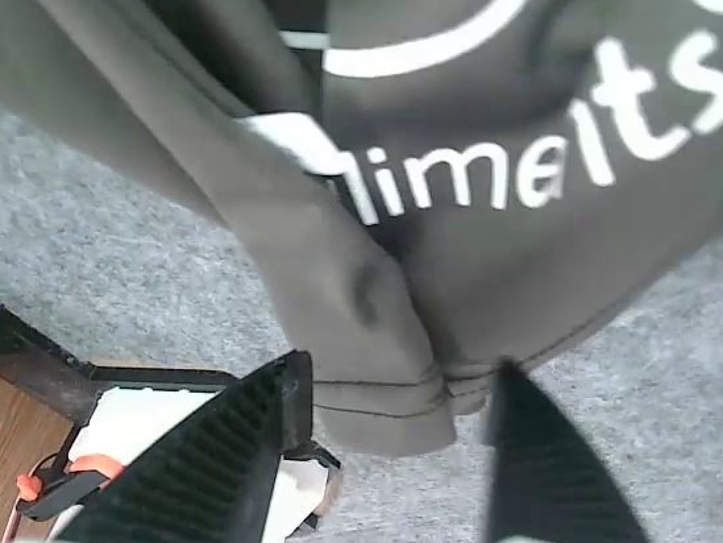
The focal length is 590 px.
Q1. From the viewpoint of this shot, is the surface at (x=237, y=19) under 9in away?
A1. yes

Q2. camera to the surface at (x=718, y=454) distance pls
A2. about 8.5in

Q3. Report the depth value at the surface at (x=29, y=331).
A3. about 8.8in

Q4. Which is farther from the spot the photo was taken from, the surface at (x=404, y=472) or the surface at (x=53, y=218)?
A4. the surface at (x=404, y=472)

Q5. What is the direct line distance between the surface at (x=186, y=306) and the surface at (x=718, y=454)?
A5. about 7.7in

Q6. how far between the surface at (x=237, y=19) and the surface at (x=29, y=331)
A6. about 6.3in

